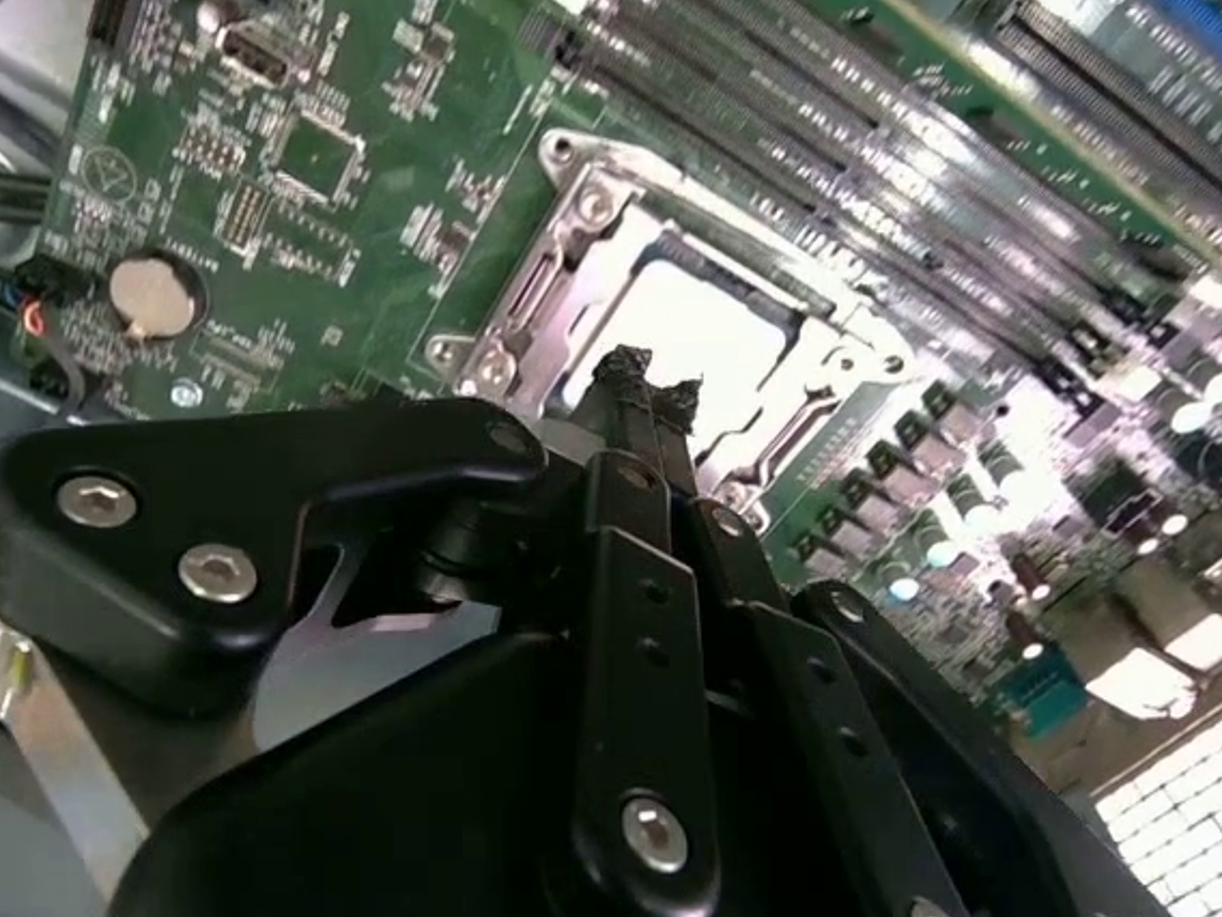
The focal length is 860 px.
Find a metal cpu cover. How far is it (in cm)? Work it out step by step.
Pixel: (616, 274)
Opposite edges: (525, 259), (849, 395)
Size in the image = √((849 − 525)² + (395 − 259)²) = 351 px
Real size ≈ 8.4 cm
Distance = focal length × real size / size in the image = 860 × 8.4 / 351 = 20.6 cm
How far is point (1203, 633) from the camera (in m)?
0.21
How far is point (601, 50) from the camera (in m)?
0.17
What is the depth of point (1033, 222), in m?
0.18
